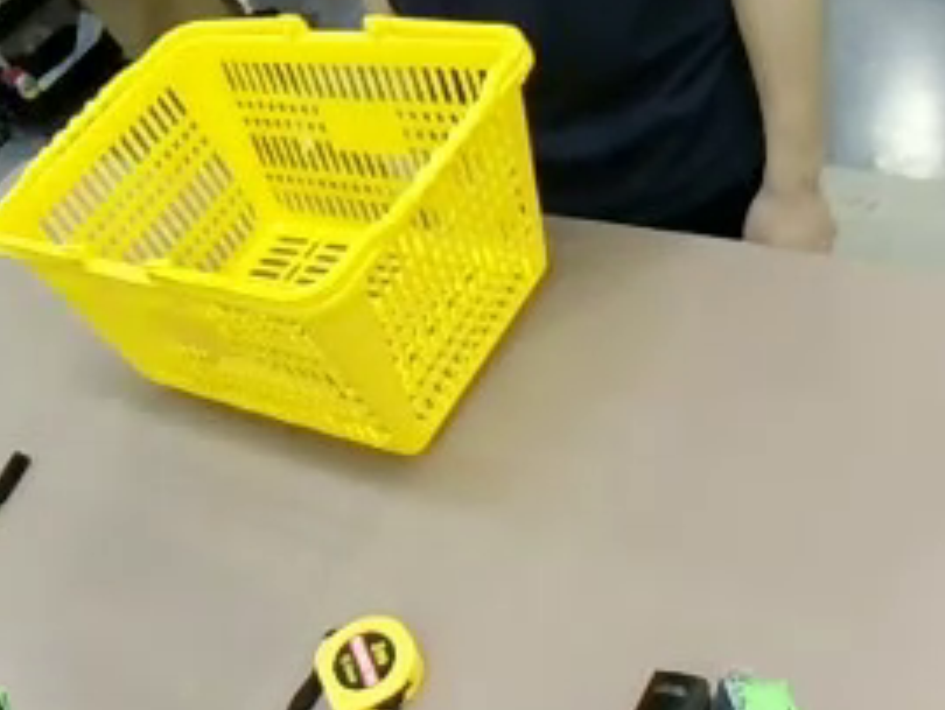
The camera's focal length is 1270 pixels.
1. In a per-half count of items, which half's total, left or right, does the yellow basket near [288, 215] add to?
Left.
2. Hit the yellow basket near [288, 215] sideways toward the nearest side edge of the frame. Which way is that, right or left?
Left.
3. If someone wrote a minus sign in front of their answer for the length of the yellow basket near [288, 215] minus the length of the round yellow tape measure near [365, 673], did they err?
Yes.
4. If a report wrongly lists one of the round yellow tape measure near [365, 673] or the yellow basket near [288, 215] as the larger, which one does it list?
The round yellow tape measure.
